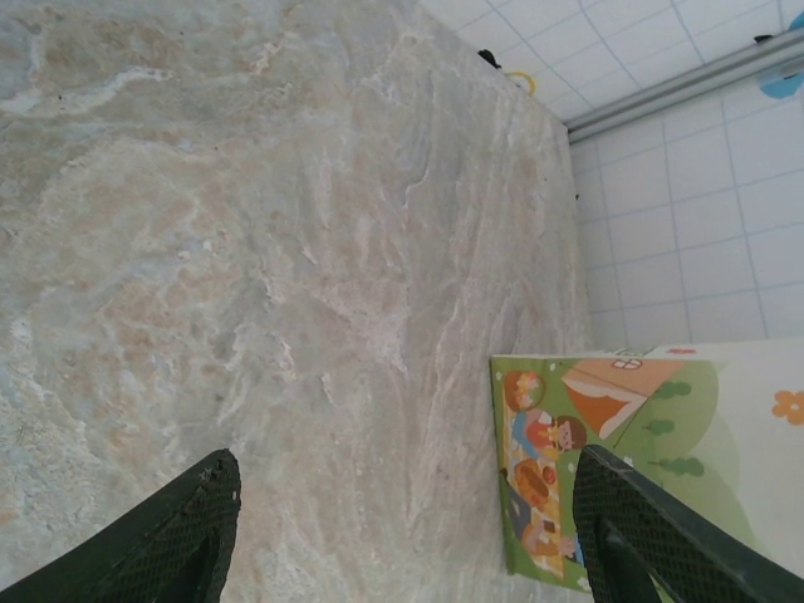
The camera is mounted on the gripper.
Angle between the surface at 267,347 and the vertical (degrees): 90
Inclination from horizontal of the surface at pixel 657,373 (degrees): 87
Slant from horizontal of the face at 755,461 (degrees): 88
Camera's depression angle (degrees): 41
